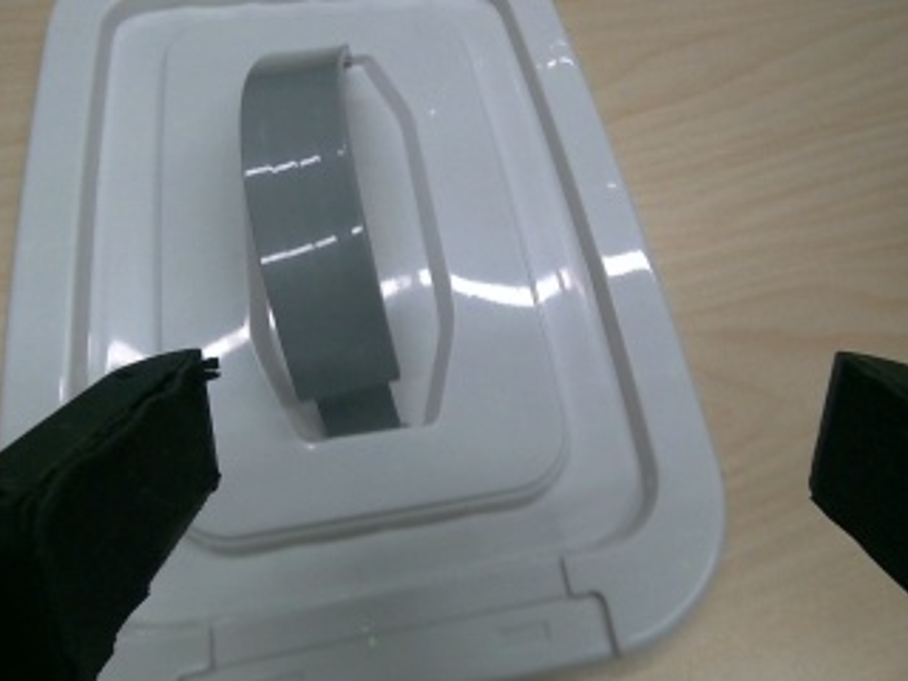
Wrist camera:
Operator: Would a robot be mistaken if it reported that the handle appears right of the lid in the camera image?
Robot: yes
Operator: In a mirror-image copy of this photo, is the handle to the left or right of the lid?
Robot: right
